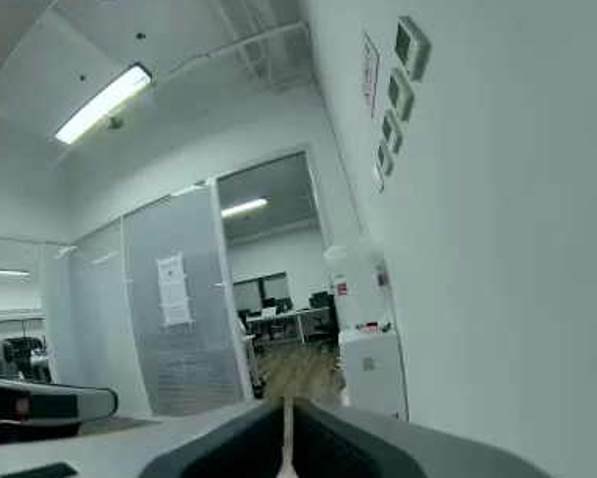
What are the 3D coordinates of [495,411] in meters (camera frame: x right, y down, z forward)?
(0.333, 0.263, 0.257)

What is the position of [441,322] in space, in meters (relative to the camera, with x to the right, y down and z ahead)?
(0.350, 0.189, 0.503)

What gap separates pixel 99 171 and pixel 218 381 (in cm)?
314.8

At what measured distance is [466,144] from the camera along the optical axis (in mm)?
308

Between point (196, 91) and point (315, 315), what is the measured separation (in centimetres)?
426.2

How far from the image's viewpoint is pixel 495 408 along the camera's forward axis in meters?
0.258

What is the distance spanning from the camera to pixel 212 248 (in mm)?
2089

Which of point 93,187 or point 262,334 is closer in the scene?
point 93,187

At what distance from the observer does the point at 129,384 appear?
6.518 ft

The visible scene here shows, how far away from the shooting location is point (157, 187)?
2371mm

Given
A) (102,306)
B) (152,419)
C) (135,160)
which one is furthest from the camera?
(135,160)

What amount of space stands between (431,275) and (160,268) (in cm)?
236.8

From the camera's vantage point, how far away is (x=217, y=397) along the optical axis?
70.49 inches

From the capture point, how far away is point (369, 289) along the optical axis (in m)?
1.090

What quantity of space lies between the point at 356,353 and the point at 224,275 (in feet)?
4.559

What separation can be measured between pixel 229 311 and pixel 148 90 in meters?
2.067

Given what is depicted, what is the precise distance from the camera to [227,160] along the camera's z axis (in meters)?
2.245

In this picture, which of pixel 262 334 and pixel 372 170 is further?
pixel 262 334

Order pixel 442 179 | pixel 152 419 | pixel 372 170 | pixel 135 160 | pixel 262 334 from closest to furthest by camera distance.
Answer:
pixel 442 179
pixel 372 170
pixel 152 419
pixel 135 160
pixel 262 334

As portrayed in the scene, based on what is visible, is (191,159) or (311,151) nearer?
(311,151)

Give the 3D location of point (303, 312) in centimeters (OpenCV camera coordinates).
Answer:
(10.1, 146.0, 453.6)

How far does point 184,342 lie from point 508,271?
2372 mm

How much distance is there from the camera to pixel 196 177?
7.486 feet
